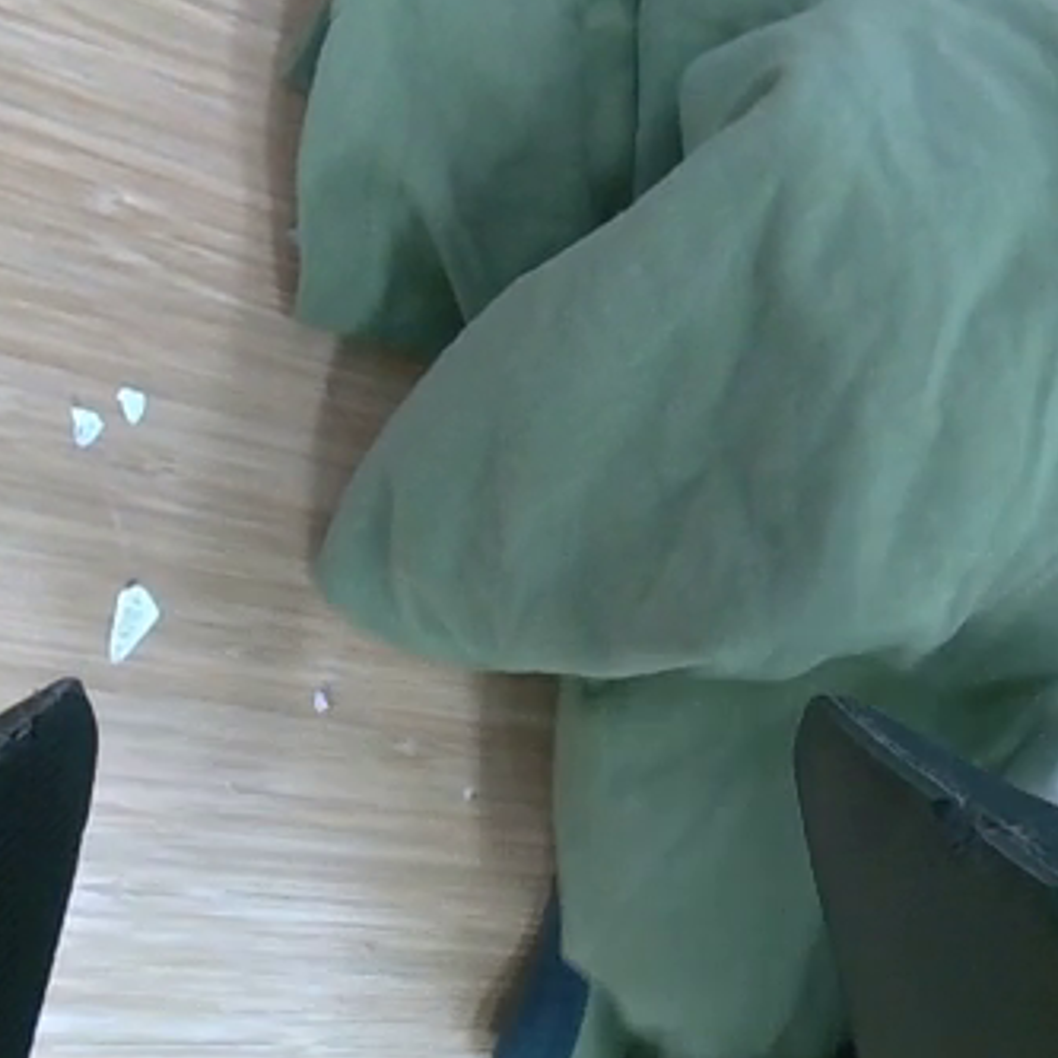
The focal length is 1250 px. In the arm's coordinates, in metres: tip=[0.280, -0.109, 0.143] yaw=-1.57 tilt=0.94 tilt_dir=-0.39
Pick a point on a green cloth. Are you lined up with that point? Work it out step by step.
Green cloth: pixel (814, 252)
Spot straight below the gripper: (174, 628)
Gap right in the picture ≈ 0.083 m
Gap up in the picture ≈ 0.068 m
Picture right, in the arm's axes = (cos(yaw), sin(yaw)) = (cos(-1.57), sin(-1.57)) = (0.001, -1.000)
Picture up, in the arm's axes = (-sin(yaw), cos(yaw)) = (1.000, 0.001)
Move = gap right · picture right + gap up · picture up = 0.083 · (0.001, -1.000) + 0.068 · (1.000, 0.001) = (0.068, -0.083) m
Target = tip + move = (0.280, -0.109) + (0.068, -0.083) = (0.348, -0.192) m
Distance to move = √(0.068² + (-0.083)²) = 0.107 m
Lined up (within 0.02 m)? 0.107 ≥ 0.02, so no
